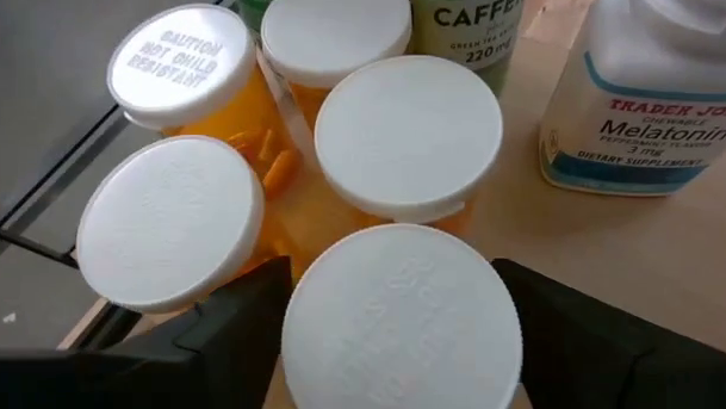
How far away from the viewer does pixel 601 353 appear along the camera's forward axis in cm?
6.4

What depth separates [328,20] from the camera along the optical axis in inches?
4.31

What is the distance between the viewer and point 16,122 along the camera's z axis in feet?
4.97

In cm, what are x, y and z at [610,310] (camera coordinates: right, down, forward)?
(4.7, 2.0, 7.2)

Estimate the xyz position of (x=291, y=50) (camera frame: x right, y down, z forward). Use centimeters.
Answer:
(-2.0, -4.3, 10.7)

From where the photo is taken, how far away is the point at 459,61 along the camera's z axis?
143mm

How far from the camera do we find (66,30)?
173.2cm

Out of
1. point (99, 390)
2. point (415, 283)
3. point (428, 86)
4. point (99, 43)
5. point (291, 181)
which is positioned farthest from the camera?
point (99, 43)

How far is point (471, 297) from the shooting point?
7.1 cm

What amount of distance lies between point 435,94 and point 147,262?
7.7cm

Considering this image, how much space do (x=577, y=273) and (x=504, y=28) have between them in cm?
8.9

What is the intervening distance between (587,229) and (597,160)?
1.06 inches

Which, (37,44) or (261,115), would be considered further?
(37,44)

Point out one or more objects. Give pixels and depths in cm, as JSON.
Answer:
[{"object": "white melatonin bottle", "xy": [647, 93], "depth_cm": 9.9}]

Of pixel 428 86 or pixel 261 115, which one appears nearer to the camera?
pixel 428 86

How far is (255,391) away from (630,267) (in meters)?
0.13

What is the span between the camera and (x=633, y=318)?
6.9 cm

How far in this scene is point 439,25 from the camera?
130 mm
